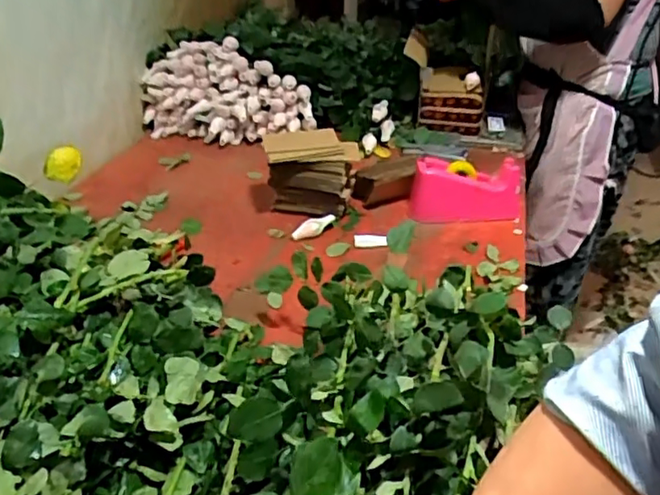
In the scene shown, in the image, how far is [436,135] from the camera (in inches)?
58.55

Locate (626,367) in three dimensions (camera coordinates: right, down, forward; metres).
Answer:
(0.160, 0.065, 0.321)

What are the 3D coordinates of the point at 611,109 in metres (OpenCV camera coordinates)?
(0.668, -0.329, 1.410)

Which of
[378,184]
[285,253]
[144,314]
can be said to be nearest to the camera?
[144,314]

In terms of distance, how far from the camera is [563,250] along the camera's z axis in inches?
60.05

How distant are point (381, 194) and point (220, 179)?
1.196 ft

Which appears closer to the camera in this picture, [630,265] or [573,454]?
[573,454]

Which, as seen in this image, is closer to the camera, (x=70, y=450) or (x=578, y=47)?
(x=70, y=450)

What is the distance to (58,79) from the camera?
4.497ft

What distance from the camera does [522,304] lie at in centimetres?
98.7

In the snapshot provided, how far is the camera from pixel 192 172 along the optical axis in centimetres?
133.5

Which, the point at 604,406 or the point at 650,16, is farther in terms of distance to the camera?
the point at 650,16

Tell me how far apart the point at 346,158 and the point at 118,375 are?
2.024 feet

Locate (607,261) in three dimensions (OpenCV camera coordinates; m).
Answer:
(1.224, 0.062, 2.616)

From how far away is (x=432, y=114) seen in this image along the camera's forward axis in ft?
4.918

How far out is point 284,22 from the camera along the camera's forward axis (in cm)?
192.0

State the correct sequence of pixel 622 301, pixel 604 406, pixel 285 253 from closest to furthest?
1. pixel 604 406
2. pixel 285 253
3. pixel 622 301

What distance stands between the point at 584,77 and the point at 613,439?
1.321m

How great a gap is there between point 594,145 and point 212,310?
103.4 centimetres

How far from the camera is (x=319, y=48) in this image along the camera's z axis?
1.684 metres

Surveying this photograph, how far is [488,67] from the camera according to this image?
1.505 m

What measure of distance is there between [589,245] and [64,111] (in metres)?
1.365

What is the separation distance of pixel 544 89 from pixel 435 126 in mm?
282
